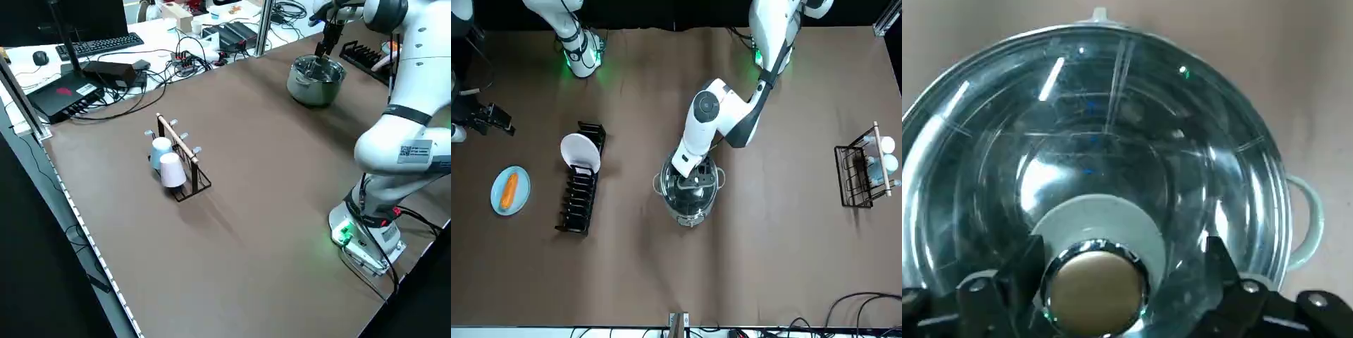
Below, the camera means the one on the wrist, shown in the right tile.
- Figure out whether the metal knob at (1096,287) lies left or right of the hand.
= left
